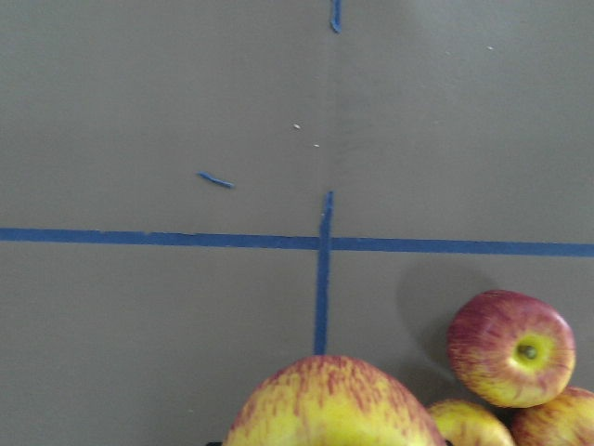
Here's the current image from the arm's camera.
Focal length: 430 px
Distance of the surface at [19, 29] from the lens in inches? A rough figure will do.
Around 13in
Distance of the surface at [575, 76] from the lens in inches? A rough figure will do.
Around 14in
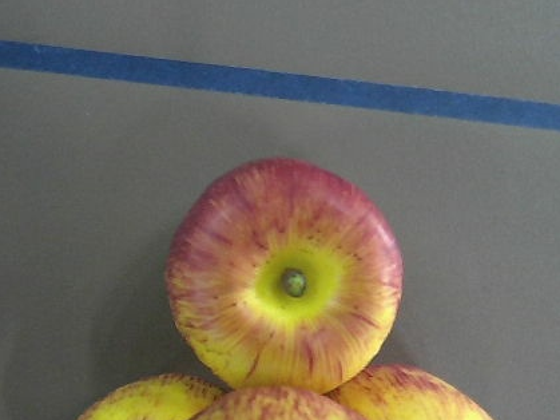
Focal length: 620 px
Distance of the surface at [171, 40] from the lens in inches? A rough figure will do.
Around 9in
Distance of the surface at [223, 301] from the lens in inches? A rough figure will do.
Around 7in
